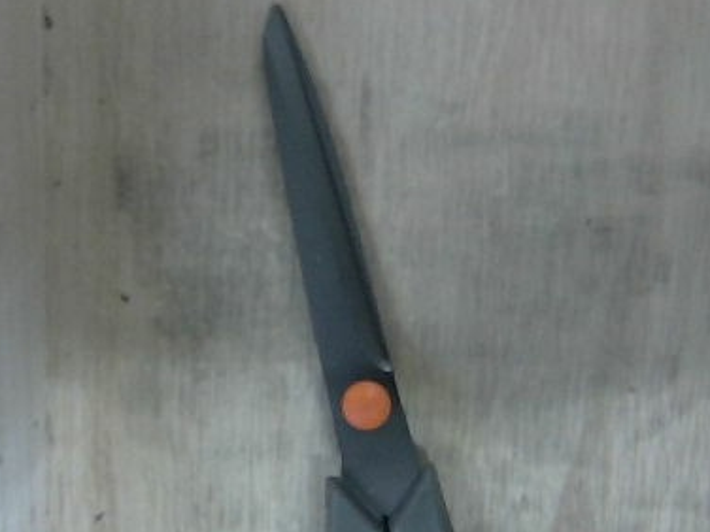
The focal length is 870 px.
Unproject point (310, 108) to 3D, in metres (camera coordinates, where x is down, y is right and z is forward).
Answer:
(-0.031, -0.009, 0.174)

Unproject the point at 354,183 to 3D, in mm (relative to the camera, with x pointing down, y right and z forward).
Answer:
(-16, 0, 177)

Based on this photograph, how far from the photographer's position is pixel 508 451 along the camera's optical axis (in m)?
0.179

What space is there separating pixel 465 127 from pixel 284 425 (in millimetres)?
71

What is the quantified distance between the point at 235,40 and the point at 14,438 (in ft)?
0.291

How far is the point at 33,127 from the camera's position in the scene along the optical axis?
0.167 metres

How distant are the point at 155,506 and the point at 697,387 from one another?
11.5 cm

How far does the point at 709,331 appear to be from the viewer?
0.178 m

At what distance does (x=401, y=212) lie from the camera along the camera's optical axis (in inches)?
6.98

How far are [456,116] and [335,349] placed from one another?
0.053 m

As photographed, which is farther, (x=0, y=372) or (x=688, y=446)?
(x=688, y=446)

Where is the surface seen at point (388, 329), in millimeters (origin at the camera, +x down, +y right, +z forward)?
(13, 7, 178)

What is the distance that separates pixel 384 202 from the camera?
177 mm

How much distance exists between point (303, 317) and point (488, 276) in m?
0.038

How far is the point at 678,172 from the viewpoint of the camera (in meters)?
0.177

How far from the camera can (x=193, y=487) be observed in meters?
0.179

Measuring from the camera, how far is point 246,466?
17.9cm

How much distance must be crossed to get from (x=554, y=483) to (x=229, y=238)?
8.4 centimetres

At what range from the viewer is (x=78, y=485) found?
17.9cm
